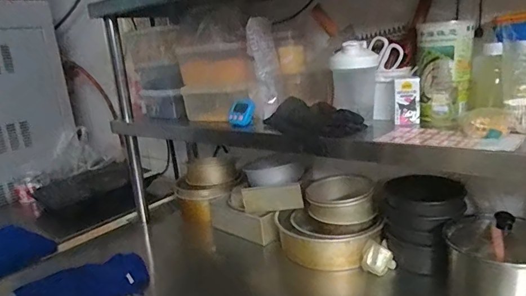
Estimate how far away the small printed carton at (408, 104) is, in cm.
78.8
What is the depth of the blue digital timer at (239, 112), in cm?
90.4
